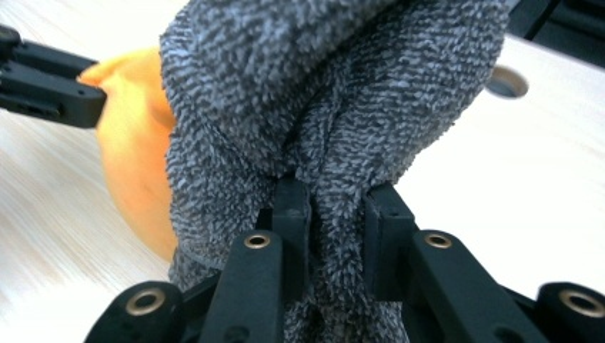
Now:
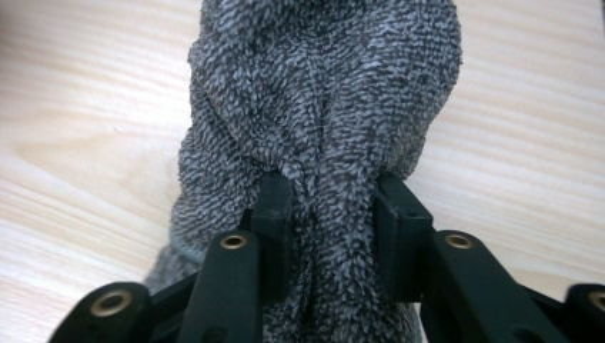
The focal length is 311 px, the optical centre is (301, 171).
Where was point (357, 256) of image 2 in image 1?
moved
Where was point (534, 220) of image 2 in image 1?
out of view
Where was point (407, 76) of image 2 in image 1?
moved
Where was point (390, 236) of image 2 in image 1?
on the gripper
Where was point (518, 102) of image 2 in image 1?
out of view
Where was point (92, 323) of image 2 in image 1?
on the gripper
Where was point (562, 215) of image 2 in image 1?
out of view
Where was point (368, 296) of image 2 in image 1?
moved
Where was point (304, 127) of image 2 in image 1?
moved
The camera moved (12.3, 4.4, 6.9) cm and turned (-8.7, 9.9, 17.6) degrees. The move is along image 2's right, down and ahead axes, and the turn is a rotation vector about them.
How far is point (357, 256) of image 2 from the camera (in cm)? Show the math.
In image 1: it moved, so can't triangulate
Estimated depth ≈ 8.2 cm
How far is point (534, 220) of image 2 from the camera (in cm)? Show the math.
In image 1: out of view, so can't triangulate
Estimated depth ≈ 15.2 cm
